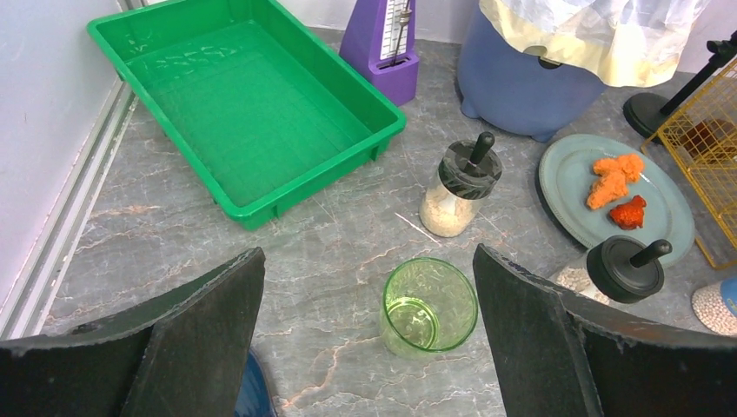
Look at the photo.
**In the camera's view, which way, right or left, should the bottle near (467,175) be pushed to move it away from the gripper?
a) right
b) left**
a

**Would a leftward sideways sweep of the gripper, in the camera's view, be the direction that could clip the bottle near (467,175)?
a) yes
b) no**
b

